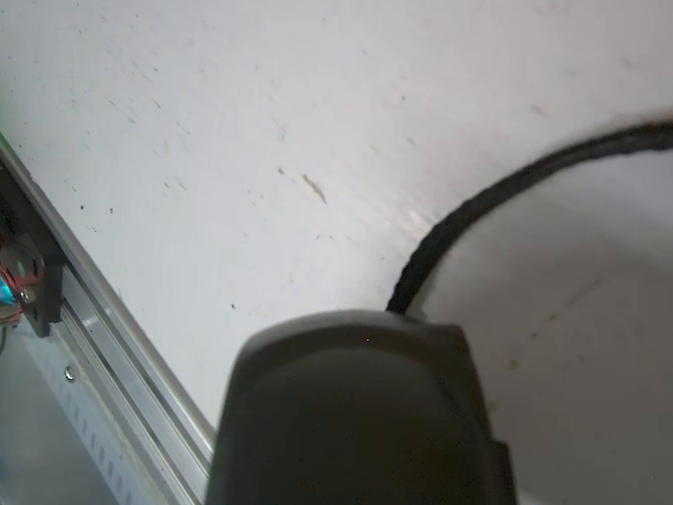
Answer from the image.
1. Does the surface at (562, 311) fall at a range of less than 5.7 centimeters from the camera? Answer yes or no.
No.
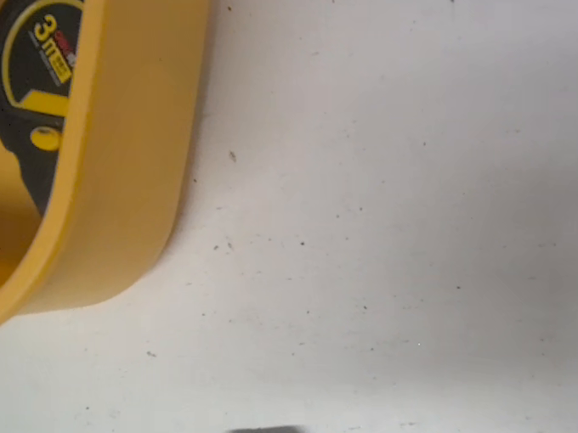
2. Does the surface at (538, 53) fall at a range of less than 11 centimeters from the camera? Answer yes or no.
No.
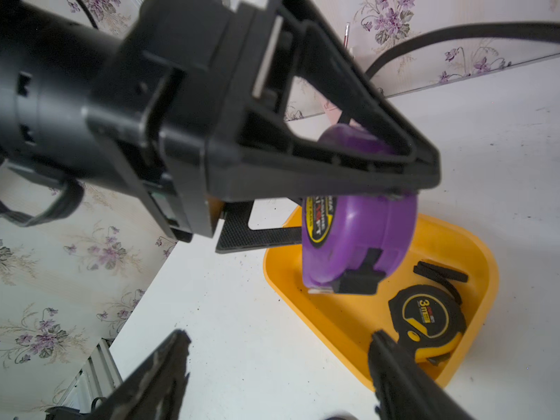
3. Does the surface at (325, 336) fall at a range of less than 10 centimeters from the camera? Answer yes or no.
No.
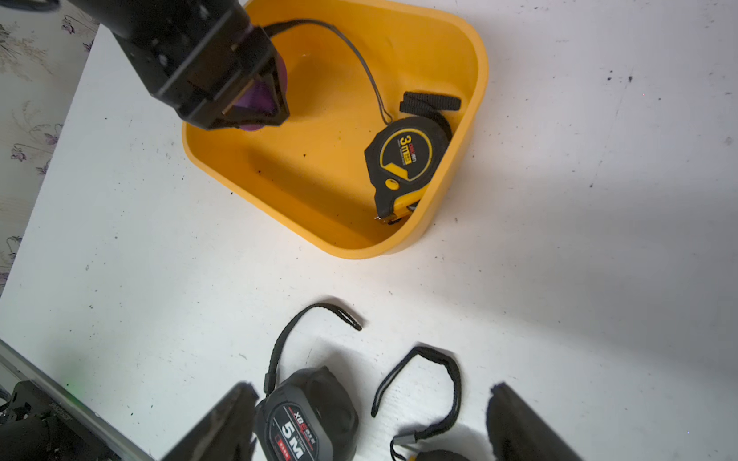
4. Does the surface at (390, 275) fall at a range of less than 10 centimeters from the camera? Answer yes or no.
No.
